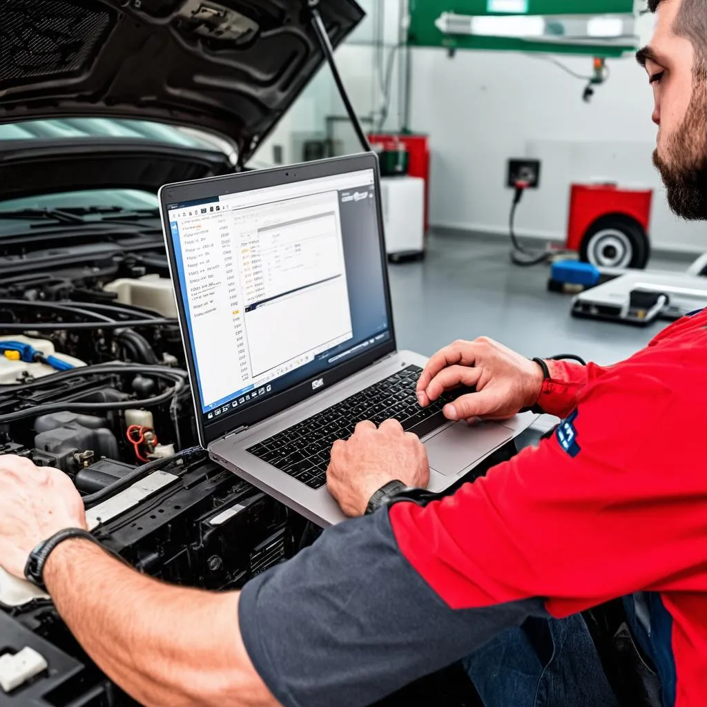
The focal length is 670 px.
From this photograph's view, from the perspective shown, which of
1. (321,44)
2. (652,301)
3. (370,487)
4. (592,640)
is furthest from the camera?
(652,301)

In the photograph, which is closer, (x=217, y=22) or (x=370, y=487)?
(x=370, y=487)

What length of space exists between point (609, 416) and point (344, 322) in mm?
655

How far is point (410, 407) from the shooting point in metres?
1.13

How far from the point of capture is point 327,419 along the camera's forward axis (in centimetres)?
107

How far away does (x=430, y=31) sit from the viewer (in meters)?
2.66

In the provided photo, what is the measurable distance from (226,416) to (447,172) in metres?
4.86

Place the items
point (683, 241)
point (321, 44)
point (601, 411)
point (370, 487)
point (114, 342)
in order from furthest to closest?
point (683, 241)
point (321, 44)
point (114, 342)
point (370, 487)
point (601, 411)

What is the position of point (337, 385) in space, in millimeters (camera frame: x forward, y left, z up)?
(1192, 28, -57)

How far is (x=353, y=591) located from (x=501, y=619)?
134 millimetres

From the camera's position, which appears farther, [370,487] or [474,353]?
[474,353]

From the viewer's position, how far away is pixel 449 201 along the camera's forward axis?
18.1 feet

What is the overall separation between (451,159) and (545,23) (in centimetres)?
297

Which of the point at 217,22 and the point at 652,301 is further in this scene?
the point at 652,301

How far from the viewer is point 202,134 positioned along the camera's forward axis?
6.72 ft

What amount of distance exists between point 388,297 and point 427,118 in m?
4.62

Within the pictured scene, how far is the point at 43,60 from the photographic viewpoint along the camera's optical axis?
143cm

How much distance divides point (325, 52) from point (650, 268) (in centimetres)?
329

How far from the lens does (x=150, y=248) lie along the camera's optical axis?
184cm

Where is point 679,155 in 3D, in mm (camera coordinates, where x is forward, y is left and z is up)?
(698, -338, 206)

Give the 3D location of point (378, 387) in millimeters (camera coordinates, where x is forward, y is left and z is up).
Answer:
(1199, -44, -61)

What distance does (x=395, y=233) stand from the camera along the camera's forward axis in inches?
165

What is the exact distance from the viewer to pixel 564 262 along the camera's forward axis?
337cm
